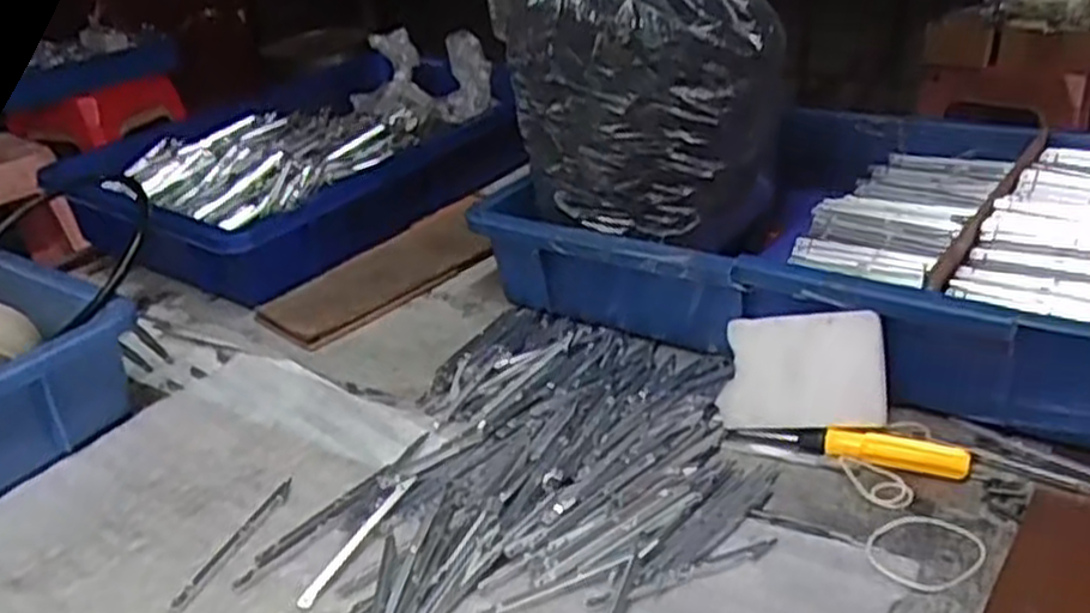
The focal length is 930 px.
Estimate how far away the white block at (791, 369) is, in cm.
50.5
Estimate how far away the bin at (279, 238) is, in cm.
80.8
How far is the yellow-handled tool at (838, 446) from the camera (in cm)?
49.0
